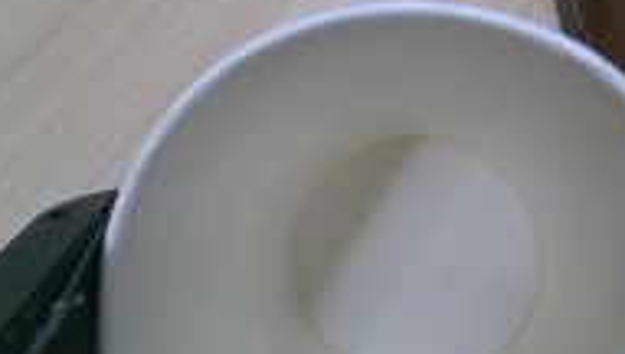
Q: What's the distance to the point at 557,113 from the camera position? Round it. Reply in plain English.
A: The distance between the lens and the point at 557,113 is 9 cm.
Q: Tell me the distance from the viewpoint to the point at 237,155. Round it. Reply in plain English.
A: From the lens, the point at 237,155 is about 9 cm away.
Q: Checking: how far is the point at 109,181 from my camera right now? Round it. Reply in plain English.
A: Looking through the camera, the point at 109,181 is about 17 cm away.
